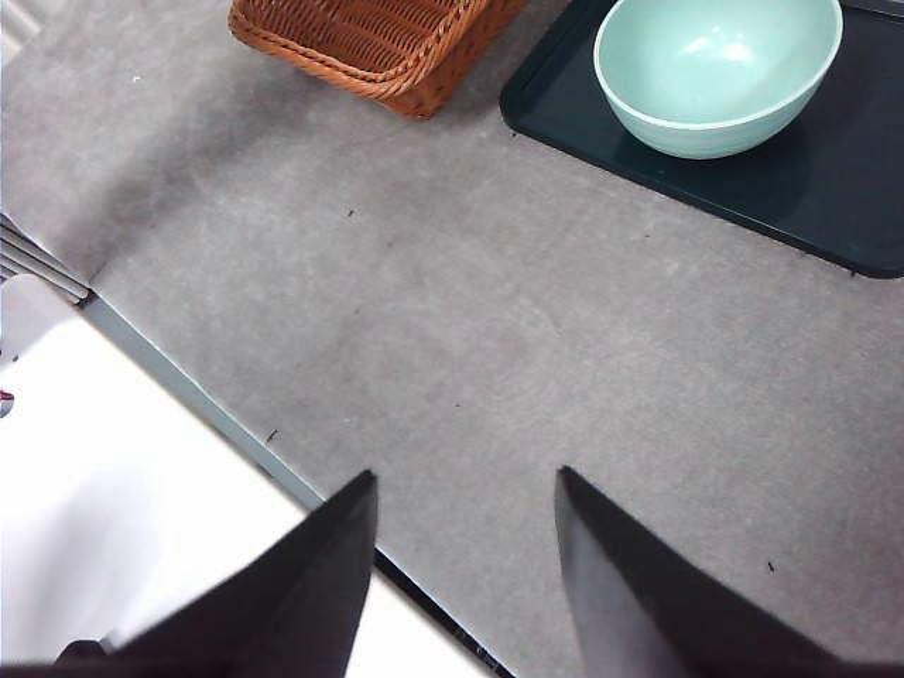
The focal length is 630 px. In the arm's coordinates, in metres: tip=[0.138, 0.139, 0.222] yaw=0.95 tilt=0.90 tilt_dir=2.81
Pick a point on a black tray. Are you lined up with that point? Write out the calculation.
Black tray: pixel (821, 187)
Where the gripper would land if it went straight down: (613, 594)
Gap right in the picture: about 0.128 m
Gap up in the picture: about 0.195 m
Picture right, in the arm's axes = (cos(yaw), sin(yaw)) = (cos(0.95), sin(0.95)) = (0.582, 0.813)
Picture up, in the arm's axes = (-sin(yaw), cos(yaw)) = (-0.813, 0.582)
Move = gap right * picture right + gap up * picture up = 0.128 * (0.582, 0.813) + 0.195 * (-0.813, 0.582) = (-0.084, 0.218) m
Goal = tip + move = (0.138, 0.139) + (-0.084, 0.218) = (0.054, 0.357) m
Length of the move = sqrt((-0.084)^2 + 0.218^2) = 0.234 m
Lined up (within 0.02 m)? 0.234 >= 0.02, so no
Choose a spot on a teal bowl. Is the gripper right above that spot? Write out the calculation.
Teal bowl: pixel (704, 78)
Where the gripper would land if it went straight down: (613, 594)
Gap right in the picture: about 0.085 m
Gap up in the picture: about 0.286 m
Picture right, in the arm's axes = (cos(yaw), sin(yaw)) = (cos(0.95), sin(0.95)) = (0.582, 0.813)
Picture up, in the arm's axes = (-sin(yaw), cos(yaw)) = (-0.813, 0.582)
Move = gap right * picture right + gap up * picture up = 0.085 * (0.582, 0.813) + 0.286 * (-0.813, 0.582) = (-0.183, 0.236) m
Goal = tip + move = (0.138, 0.139) + (-0.183, 0.236) = (-0.045, 0.375) m
Length of the move = sqrt((-0.183)^2 + 0.236^2) = 0.299 m
Lined up (within 0.02 m)? 0.299 >= 0.02, so no
